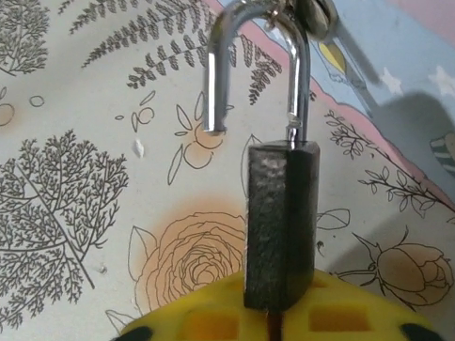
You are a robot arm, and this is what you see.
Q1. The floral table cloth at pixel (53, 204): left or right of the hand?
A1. left

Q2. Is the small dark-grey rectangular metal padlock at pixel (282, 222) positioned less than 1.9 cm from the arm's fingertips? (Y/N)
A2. N.

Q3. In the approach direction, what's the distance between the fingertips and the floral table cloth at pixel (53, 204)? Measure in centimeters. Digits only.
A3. 3.2

